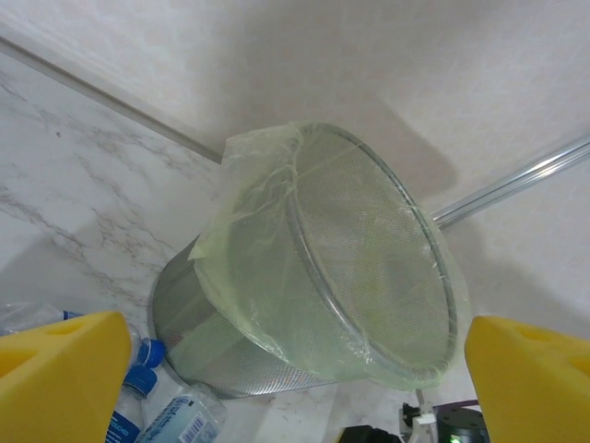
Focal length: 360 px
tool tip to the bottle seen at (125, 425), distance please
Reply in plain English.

Approximately 12.5 inches.

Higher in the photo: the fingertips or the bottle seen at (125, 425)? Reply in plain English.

The fingertips are higher in the photo.

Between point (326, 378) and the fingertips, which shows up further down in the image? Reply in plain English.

Point (326, 378) is further down in the image.

